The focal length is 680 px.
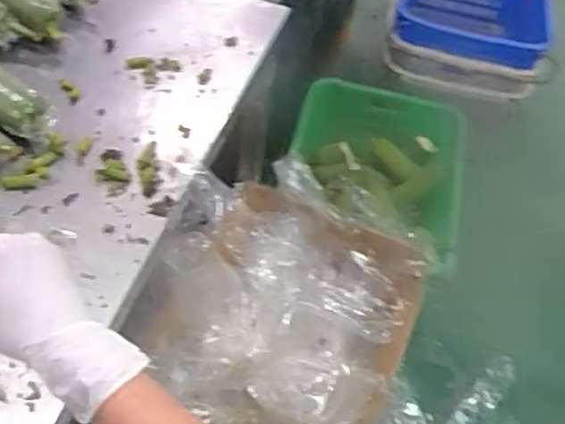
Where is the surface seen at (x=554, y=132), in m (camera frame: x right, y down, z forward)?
(0.910, -0.267, 2.311)

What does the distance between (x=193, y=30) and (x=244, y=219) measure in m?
0.358

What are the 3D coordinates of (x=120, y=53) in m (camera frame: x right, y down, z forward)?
(-0.244, -0.238, 1.011)

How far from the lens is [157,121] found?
90.9cm

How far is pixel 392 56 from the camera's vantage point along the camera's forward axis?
1.880 m

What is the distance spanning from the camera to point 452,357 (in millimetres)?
1628

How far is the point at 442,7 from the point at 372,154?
2.565ft

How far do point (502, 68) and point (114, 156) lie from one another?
4.290 feet

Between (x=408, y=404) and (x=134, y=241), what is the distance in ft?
3.059

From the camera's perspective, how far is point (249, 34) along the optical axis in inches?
41.98

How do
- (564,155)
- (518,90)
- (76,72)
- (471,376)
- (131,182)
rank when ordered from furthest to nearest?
(564,155) → (518,90) → (471,376) → (76,72) → (131,182)

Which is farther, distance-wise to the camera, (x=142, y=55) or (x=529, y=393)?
(x=529, y=393)

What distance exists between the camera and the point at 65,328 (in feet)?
1.323

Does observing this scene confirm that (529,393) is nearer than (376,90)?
Yes

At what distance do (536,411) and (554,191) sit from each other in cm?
80.7

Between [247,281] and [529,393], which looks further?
[529,393]

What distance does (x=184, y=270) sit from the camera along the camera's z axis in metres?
0.820

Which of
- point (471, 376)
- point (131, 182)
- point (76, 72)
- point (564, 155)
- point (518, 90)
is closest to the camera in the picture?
point (131, 182)

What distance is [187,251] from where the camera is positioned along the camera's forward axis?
820 millimetres

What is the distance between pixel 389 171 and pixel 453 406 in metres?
0.629

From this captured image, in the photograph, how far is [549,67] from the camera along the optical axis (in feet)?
5.868

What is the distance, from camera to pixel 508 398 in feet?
5.191

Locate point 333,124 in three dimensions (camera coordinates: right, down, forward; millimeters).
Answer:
(142, -245, 1901)
